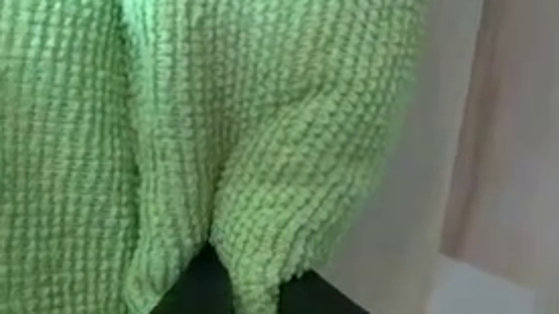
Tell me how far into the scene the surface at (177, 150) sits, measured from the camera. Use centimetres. about 10.1cm
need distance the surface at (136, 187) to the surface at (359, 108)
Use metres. about 0.038m
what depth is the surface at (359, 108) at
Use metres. about 0.109m
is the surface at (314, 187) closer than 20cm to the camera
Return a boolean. true
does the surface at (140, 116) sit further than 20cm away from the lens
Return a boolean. false
